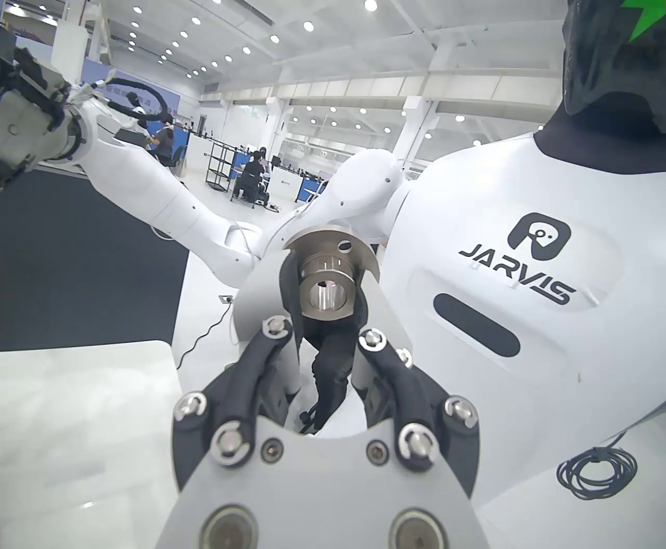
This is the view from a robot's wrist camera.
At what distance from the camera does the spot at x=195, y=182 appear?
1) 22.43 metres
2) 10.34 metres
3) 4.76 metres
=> 3
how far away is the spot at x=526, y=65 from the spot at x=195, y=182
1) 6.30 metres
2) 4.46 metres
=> 1
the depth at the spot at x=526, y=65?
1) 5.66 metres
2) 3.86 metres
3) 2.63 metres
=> 2
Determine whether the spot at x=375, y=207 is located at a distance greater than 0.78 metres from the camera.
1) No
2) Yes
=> 1
